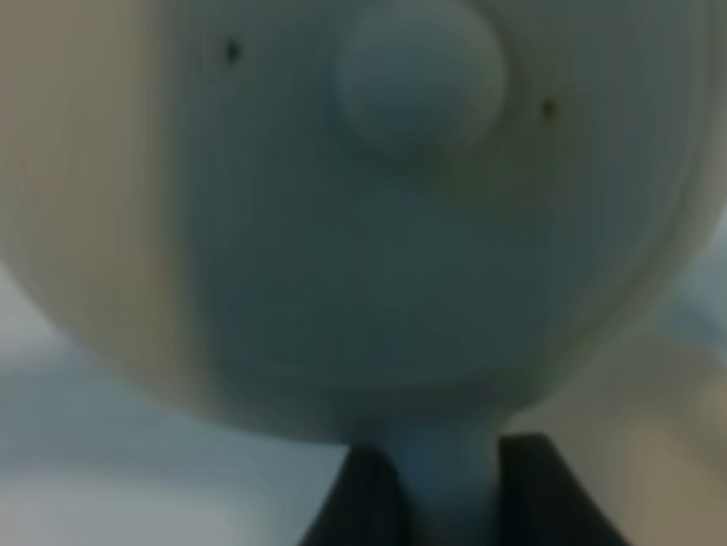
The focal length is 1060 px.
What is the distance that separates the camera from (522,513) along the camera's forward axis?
0.327 ft

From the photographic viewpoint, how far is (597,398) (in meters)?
0.234

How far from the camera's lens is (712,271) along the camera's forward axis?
0.846ft

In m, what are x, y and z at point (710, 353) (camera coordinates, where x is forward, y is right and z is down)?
(0.256, 0.084, 0.019)

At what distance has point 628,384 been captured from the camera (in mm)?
237

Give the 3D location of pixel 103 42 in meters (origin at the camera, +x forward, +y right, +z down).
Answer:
(0.128, -0.031, -0.028)

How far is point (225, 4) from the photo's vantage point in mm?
128

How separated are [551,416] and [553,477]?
0.127 meters

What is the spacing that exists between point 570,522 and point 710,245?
0.572ft

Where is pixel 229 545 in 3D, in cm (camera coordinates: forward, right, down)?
(23.0, -2.8, 5.7)

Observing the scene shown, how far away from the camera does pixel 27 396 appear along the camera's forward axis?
210 millimetres

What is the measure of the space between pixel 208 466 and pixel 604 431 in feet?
0.282

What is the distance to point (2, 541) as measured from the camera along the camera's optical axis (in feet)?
0.697

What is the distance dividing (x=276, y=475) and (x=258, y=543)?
1.5 centimetres

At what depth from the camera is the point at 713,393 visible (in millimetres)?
248

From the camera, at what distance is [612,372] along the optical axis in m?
0.235
